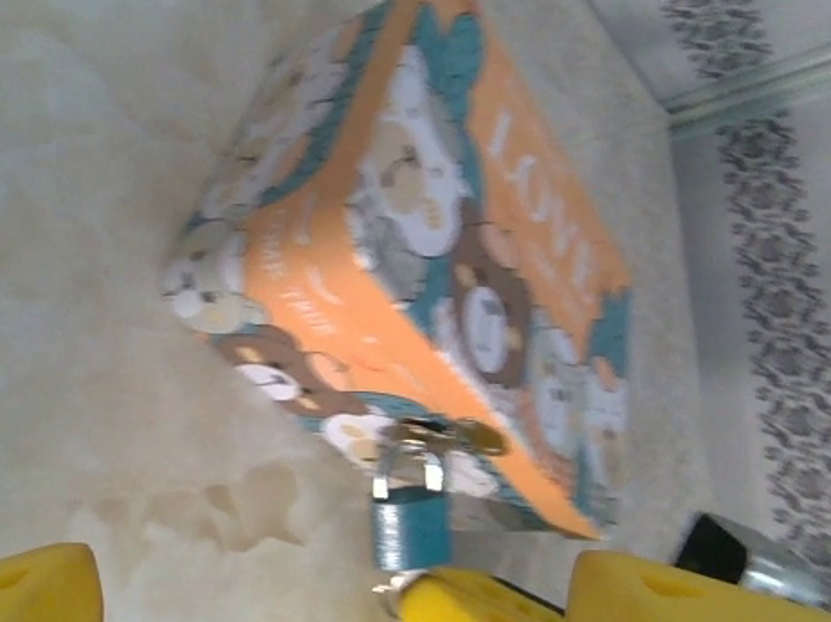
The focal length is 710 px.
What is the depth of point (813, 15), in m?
0.68
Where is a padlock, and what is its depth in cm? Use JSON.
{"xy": [410, 516], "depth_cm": 22.4}
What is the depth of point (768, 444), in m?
0.70
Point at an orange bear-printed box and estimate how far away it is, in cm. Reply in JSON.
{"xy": [395, 247], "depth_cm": 17.4}
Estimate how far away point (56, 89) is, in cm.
19.2
